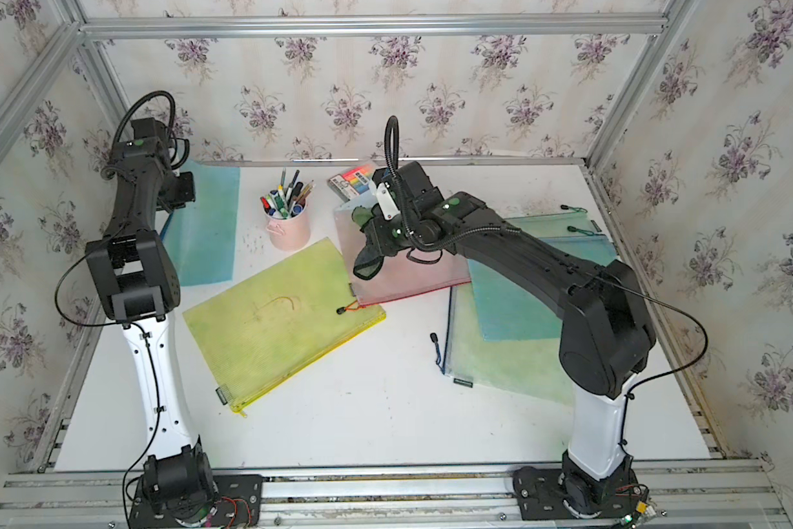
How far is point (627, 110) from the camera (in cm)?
112.4
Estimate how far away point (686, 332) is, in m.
0.96
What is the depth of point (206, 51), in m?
1.04
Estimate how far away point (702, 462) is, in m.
0.80
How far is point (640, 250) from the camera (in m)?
1.12
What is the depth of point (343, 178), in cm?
118.5
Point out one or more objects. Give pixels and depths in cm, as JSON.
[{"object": "aluminium mounting rail", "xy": [68, 504], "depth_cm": 75.8}]
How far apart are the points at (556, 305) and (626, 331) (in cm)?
8.1
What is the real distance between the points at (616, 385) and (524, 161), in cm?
85.8
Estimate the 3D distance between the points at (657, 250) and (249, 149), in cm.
100.1
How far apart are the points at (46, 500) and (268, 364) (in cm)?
39.8
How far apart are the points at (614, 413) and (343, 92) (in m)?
0.85
